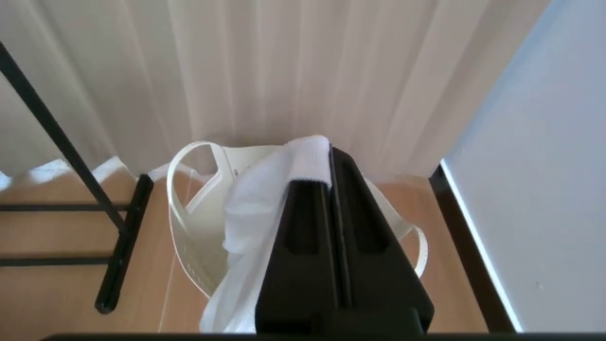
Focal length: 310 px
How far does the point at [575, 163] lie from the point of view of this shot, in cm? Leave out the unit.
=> 56.4
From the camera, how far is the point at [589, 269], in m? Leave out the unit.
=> 0.528
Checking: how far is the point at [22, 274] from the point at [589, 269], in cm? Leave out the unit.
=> 120.9
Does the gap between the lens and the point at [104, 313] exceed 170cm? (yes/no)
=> No.
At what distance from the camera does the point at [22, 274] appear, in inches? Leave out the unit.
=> 29.8
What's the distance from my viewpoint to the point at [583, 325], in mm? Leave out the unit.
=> 544
